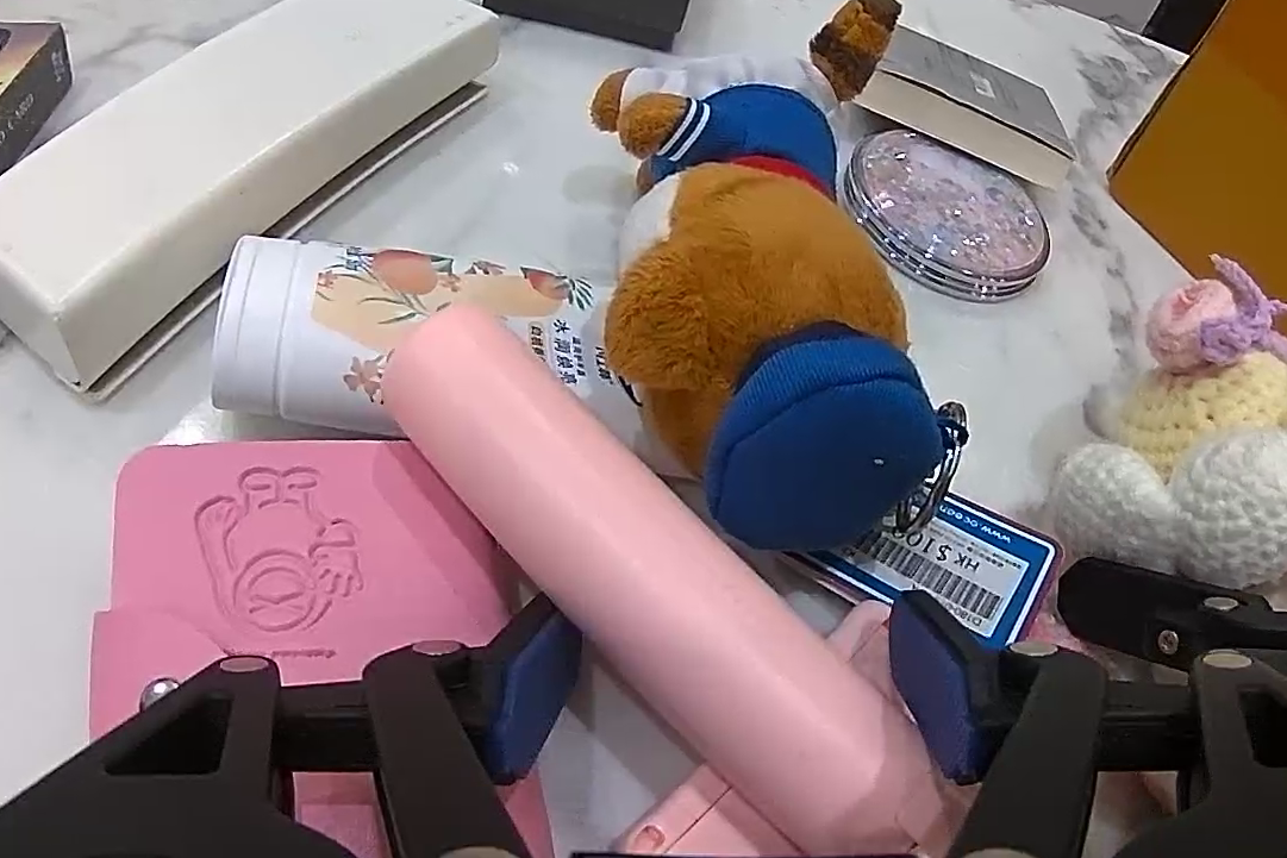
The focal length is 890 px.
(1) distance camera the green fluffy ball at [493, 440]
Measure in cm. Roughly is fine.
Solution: green fluffy ball not visible
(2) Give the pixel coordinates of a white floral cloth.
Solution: no white floral cloth visible
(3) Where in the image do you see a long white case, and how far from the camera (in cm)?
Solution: [226, 167], 17 centimetres
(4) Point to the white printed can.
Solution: [357, 345]
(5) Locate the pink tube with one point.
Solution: [643, 548]
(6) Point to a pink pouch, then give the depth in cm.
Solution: [286, 548], 14 centimetres
